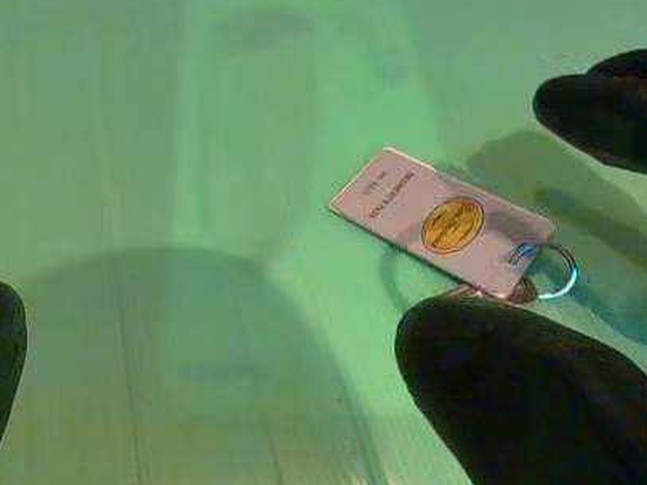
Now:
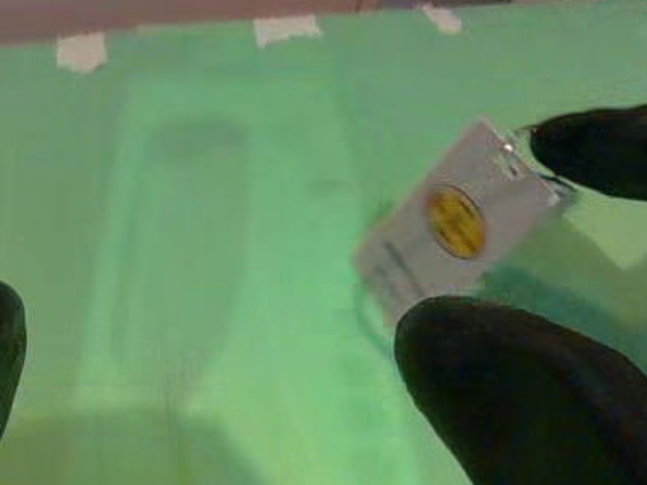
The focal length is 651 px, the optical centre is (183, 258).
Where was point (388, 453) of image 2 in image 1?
hidden
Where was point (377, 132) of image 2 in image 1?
[434, 18]
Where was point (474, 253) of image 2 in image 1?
moved
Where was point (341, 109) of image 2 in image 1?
out of view
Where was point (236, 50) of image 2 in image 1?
out of view
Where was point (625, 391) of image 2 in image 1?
on the gripper
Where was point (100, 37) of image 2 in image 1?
out of view
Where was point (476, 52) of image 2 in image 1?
out of view
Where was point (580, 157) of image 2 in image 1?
moved
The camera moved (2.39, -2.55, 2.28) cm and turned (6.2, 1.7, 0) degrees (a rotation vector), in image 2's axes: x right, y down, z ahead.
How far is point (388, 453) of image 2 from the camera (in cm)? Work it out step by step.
Same point in image 1: hidden, so can't triangulate
Estimated depth ≈ 23.9 cm
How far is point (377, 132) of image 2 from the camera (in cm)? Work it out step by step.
Same point in image 1: (434, 18)
Lens distortion: small
Without the rotation = (434, 18) rotated by (-6.2, -1.7, 0) degrees = (404, 97)
Parallax in y = 97 − 132 = -35 px
Pixels from centre = 97 − 258 = -161 px
Depth = (focal length × move down − pixels from centre × move ahead) ÷ parallax = (651 × (-2.55) − (-161) × 2.28) ÷ (-35) = (-1660.05 − (-367.08)) ÷ (-35) = -1292.97 ÷ (-35) = 36.9 cm
